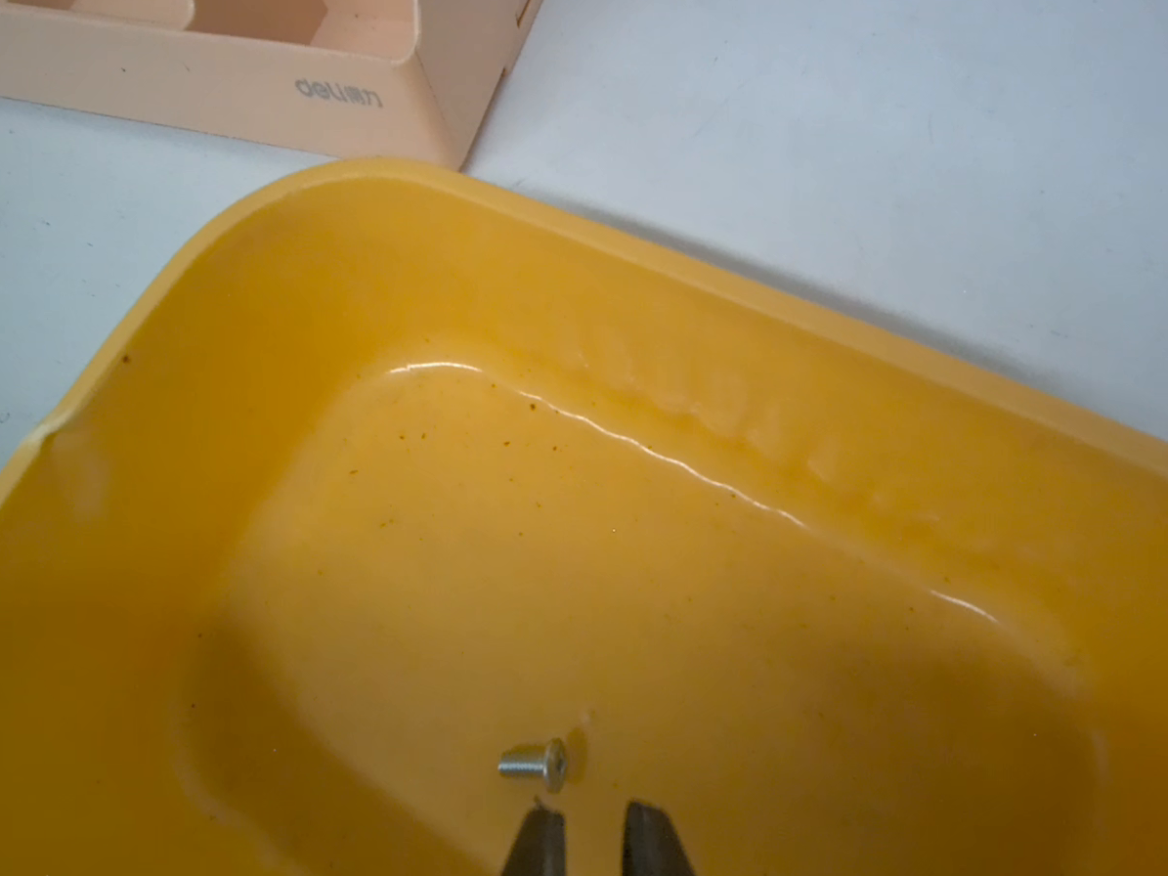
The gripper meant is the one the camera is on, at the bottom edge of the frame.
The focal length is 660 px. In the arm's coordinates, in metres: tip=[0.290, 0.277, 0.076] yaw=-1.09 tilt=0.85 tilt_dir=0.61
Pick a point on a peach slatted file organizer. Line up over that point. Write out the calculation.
Peach slatted file organizer: pixel (125, 59)
Where the gripper would land: (621, 809)
Error right in the image ≈ -0.164 m
Error up in the image ≈ 0.217 m
Image right, in the arm's axes = (cos(yaw), sin(yaw)) = (cos(-1.09), sin(-1.09)) = (0.462, -0.887)
Image up, in the arm's axes = (-sin(yaw), cos(yaw)) = (0.887, 0.462)
Move = error right × image right + error up × image up = -0.164 × (0.462, -0.887) + 0.217 × (0.887, 0.462) = (0.117, 0.246) m
New position = tip + move = (0.290, 0.277) + (0.117, 0.246) = (0.407, 0.523) m
Length of the move = √(0.117² + 0.246²) = 0.272 m
Lined up before the move (within 0.02 m)? 0.272 ≥ 0.02, so no
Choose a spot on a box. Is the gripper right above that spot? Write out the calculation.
Box: pixel (349, 314)
Where the gripper would land: (621, 809)
Error right in the image ≈ -0.074 m
Error up in the image ≈ 0.121 m
Image right, in the arm's axes = (cos(yaw), sin(yaw)) = (cos(-1.09), sin(-1.09)) = (0.462, -0.887)
Image up, in the arm's axes = (-sin(yaw), cos(yaw)) = (0.887, 0.462)
Move = error right × image right + error up × image up = -0.074 × (0.462, -0.887) + 0.121 × (0.887, 0.462) = (0.073, 0.122) m
New position = tip + move = (0.290, 0.277) + (0.073, 0.122) = (0.363, 0.399) m
Length of the move = √(0.073² + 0.122²) = 0.142 m
Lined up (within 0.02 m)? 0.142 ≥ 0.02, so no
